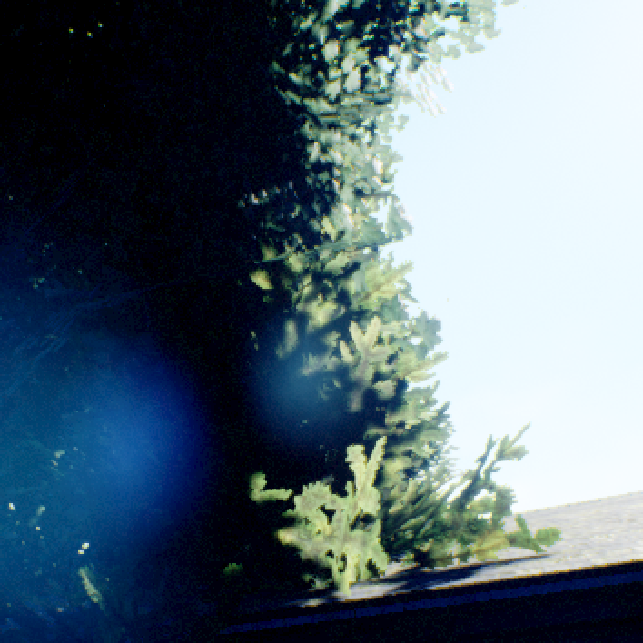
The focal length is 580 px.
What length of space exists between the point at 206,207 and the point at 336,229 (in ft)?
6.17

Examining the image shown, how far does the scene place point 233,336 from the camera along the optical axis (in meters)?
5.99

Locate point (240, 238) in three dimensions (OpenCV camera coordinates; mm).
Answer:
(-1053, -1010, 7447)

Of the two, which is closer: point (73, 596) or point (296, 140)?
point (73, 596)

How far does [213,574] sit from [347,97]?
610 cm

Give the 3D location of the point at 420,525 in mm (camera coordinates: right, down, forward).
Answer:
(919, 1948, 5500)

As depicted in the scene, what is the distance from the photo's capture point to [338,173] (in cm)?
720

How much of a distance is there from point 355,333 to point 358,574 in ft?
8.20

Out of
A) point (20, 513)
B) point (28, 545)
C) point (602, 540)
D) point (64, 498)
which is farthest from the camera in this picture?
point (28, 545)

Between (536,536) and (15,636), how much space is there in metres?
4.53

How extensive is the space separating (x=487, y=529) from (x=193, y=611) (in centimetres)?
265

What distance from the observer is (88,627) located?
4106 millimetres

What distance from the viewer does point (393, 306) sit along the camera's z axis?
28.1ft

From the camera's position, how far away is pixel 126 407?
256 inches

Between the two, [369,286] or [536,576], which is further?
[369,286]

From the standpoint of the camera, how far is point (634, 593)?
4.93 meters

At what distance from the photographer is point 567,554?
4613 millimetres

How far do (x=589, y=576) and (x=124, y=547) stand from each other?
6211 mm

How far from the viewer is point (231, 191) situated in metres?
6.69

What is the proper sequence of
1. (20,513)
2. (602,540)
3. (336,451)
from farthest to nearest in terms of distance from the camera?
(20,513), (336,451), (602,540)

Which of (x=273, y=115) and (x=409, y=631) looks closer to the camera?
(x=409, y=631)

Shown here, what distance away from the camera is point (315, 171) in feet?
31.5

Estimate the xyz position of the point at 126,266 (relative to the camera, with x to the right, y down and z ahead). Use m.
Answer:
(-3.25, -0.91, 9.44)
